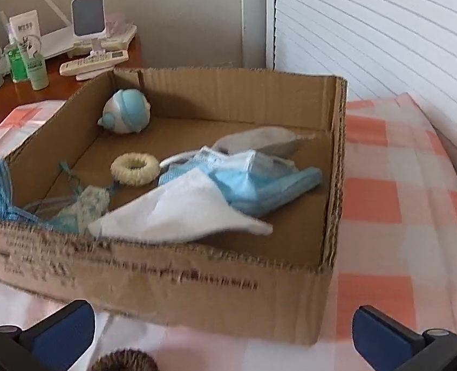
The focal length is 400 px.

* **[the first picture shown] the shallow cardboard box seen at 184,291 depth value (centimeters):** 21.7
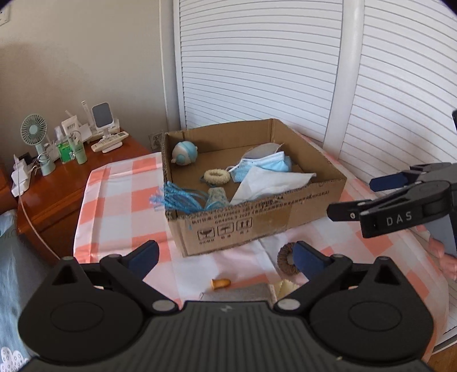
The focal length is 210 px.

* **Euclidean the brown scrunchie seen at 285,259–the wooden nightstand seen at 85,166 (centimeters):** 61.7
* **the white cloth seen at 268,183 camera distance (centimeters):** 31.1
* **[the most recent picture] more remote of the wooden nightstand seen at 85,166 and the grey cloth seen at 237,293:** wooden nightstand
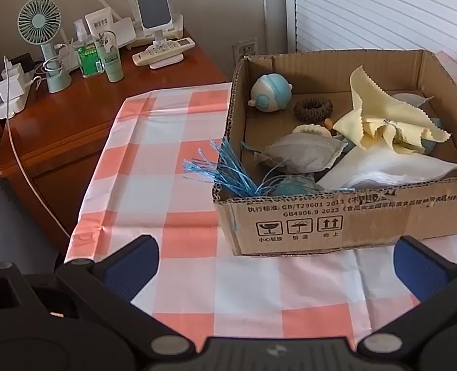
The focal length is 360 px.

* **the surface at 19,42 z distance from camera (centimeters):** 79.2
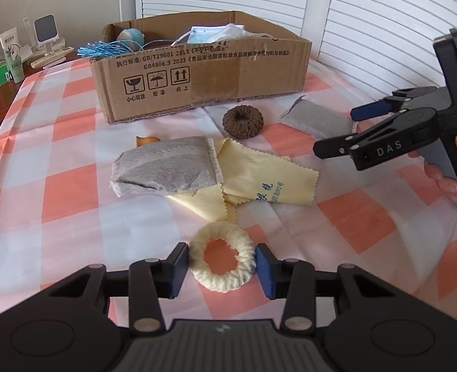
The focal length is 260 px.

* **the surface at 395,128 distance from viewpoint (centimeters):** 16.7
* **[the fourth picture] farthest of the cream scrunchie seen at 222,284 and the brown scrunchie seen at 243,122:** brown scrunchie
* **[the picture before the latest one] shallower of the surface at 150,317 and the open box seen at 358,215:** surface at 150,317
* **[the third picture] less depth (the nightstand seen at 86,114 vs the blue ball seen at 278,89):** blue ball
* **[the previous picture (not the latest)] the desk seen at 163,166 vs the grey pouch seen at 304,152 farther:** desk
